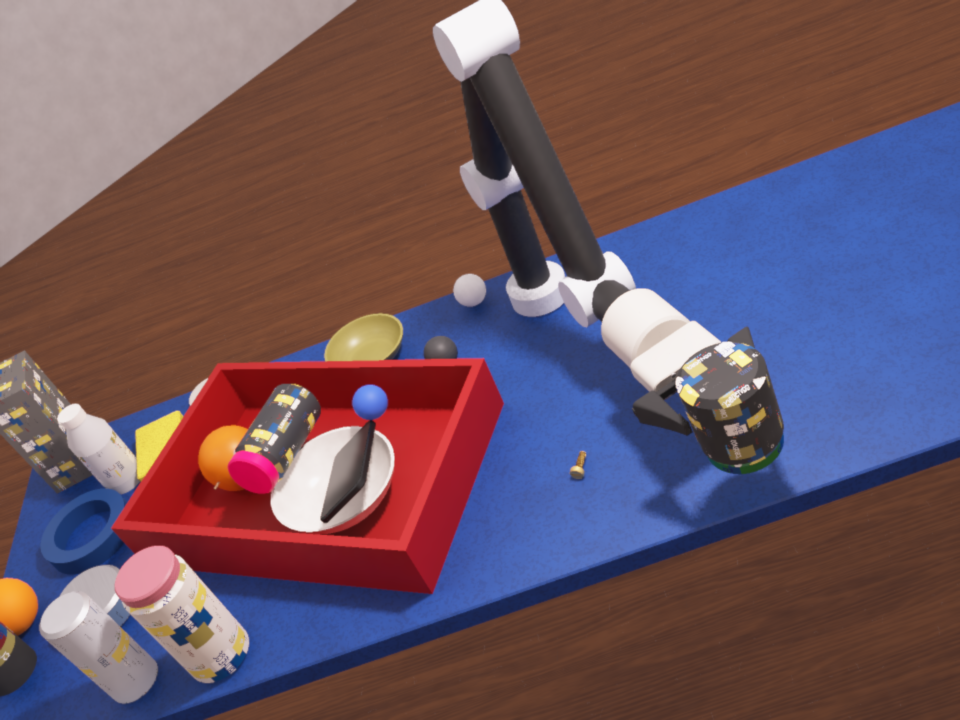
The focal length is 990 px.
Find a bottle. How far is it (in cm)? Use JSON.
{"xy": [99, 449], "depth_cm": 122.0}
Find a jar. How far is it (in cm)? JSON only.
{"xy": [274, 438], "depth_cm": 109.4}
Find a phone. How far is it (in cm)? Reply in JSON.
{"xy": [348, 471], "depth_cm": 105.7}
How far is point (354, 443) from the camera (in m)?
1.11
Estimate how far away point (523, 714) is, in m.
1.70
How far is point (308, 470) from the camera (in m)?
1.15
